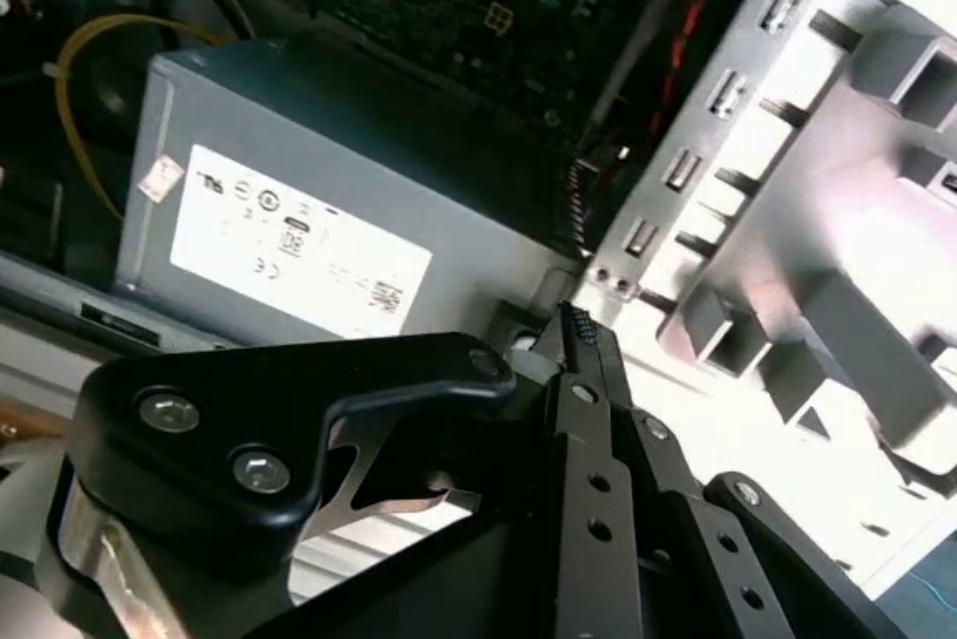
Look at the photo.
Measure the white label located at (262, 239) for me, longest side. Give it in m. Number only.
0.078

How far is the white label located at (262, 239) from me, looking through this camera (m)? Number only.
0.212

